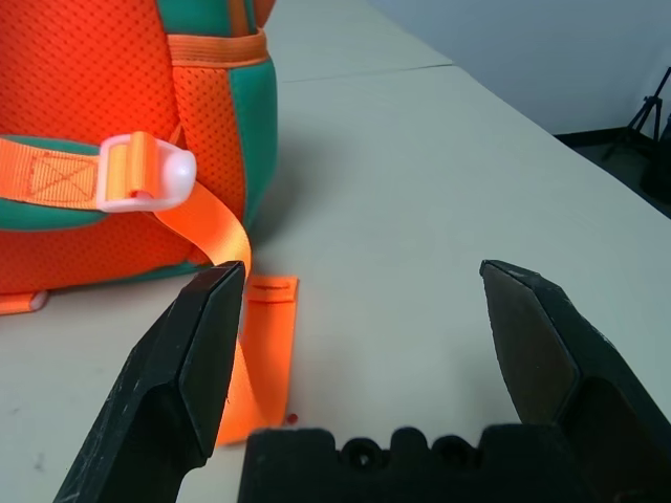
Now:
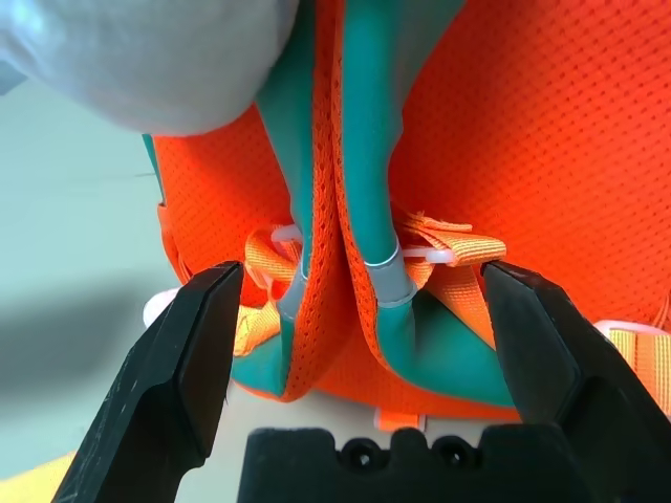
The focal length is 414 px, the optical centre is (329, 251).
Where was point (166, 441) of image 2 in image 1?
on the gripper
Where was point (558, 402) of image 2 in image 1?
on the gripper
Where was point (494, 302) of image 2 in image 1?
on the gripper
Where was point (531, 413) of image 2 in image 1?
on the gripper
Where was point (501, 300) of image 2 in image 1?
on the gripper
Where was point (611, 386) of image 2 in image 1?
on the gripper
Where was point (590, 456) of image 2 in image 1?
on the gripper
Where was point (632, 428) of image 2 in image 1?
on the gripper
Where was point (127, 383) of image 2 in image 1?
on the gripper
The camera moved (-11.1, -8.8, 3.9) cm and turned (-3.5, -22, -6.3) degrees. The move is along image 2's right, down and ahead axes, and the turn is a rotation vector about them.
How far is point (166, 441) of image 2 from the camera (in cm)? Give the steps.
In image 1: it moves with the camera, so can't triangulate
Depth by eye ≈ 7.9 cm
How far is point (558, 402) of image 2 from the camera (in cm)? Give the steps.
In image 1: it moves with the camera, so can't triangulate
Depth by eye ≈ 8.0 cm
